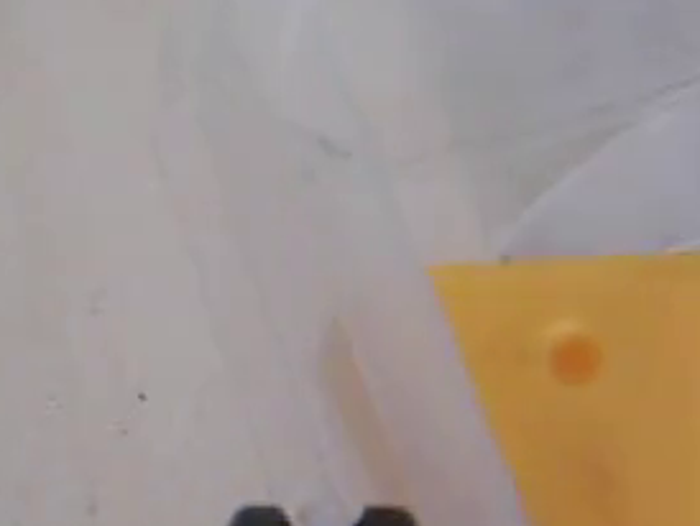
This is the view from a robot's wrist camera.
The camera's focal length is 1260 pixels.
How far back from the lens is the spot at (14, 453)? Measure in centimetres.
28.1 centimetres

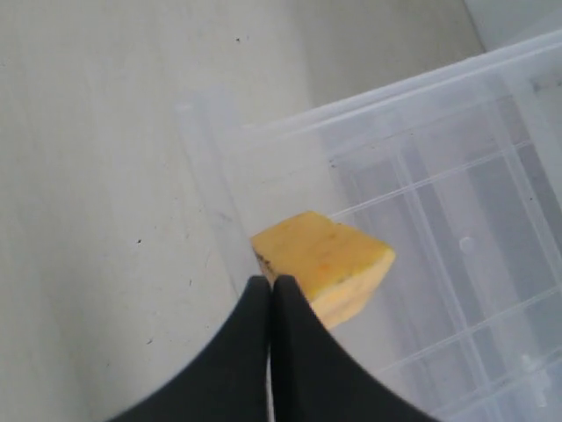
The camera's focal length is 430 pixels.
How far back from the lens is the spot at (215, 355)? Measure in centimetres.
7.9 centimetres

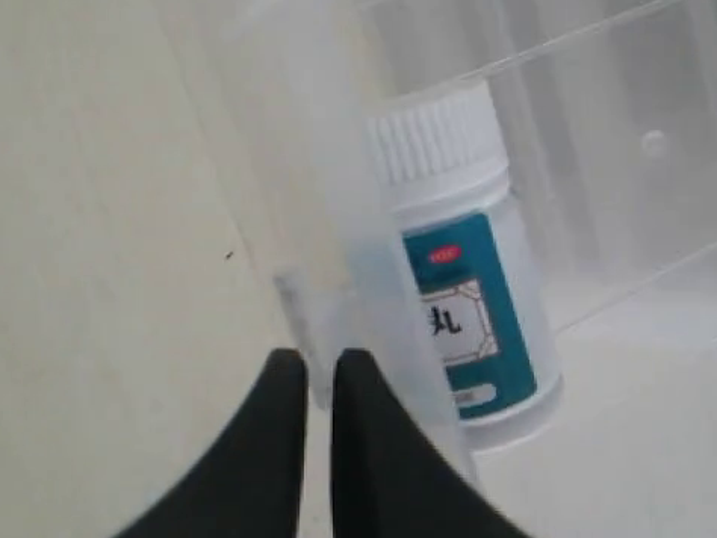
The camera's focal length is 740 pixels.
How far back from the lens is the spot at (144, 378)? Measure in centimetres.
27.1 centimetres

